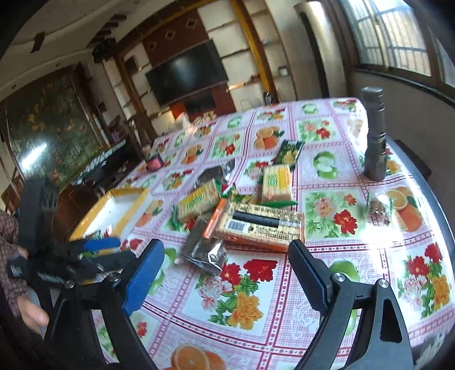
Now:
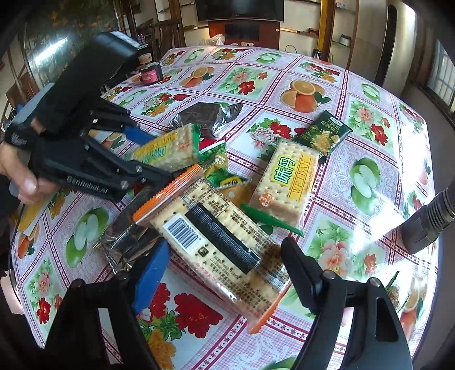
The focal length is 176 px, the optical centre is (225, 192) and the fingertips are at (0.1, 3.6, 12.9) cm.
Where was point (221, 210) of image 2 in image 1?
[248, 209]
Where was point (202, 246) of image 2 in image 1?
[249, 227]
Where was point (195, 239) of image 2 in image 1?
[244, 225]
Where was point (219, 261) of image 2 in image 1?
[261, 228]
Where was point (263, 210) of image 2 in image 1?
[270, 202]
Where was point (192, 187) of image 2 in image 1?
[229, 206]
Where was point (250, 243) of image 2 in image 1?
[270, 215]
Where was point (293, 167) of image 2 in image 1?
[276, 176]
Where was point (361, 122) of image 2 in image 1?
[308, 133]
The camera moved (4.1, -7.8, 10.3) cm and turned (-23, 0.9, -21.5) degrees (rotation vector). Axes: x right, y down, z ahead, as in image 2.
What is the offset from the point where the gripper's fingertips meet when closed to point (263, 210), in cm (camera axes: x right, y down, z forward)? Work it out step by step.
Same point in image 1: (270, 202)
Lens distortion: small
With the camera's turn undone = (270, 202) rotated by (23, -0.9, 21.5) degrees = (275, 147)
Parallax in y = 147 − 210 = -63 px
Pixels from centre = 147 − 192 = -45 px
Depth = (focal length × move down − pixels from centre × move ahead) ÷ parallax = (176 × (-7.8) − (-45) × 10.3) ÷ (-63) = (-1372.8 − (-463.5)) ÷ (-63) = -909.3 ÷ (-63) = 14.4 cm
Right of the camera = (x − centre x) × depth ÷ focal length = (263 − 225) × 14.4 ÷ 176 = 3.1 cm
Down from the camera = (y − centre y) × depth ÷ focal length = (210 − 192) × 14.4 ÷ 176 = 1.5 cm
From the fingertips = (right, down, depth) − fingertips = (3.1, 1.5, 14.4) − (0.1, 3.6, 12.9) = (3.0, -2.1, 1.5) cm
Between the fingers? no
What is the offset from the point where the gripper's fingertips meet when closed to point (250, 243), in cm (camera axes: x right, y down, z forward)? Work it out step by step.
Same point in image 1: (270, 215)
Lens distortion: small
With the camera's turn undone = (270, 215) rotated by (23, -0.9, 21.5) degrees = (269, 160)
Parallax in y = 160 − 243 = -83 px
Pixels from centre = 160 − 192 = -32 px
Depth = (focal length × move down − pixels from centre × move ahead) ÷ parallax = (176 × (-7.8) − (-32) × 10.3) ÷ (-83) = (-1372.8 − (-329.6)) ÷ (-83) = -1043.2 ÷ (-83) = 12.6 cm
Right of the camera ≈ 1.8 cm
Down from the camera ≈ 3.8 cm
From the fingertips = (right, down, depth) − fingertips = (1.8, 3.8, 12.6) − (0.1, 3.6, 12.9) = (1.7, 0.2, -0.3) cm
Between the fingers? yes
